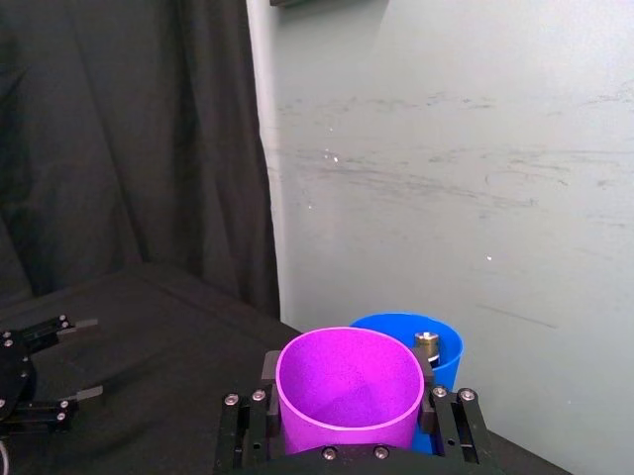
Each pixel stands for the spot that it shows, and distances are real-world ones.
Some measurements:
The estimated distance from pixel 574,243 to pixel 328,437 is 545 mm.
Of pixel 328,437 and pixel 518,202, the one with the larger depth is pixel 518,202.
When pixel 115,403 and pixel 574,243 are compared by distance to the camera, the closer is pixel 115,403.
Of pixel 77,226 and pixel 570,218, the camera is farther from pixel 77,226.
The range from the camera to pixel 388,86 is 657 mm.
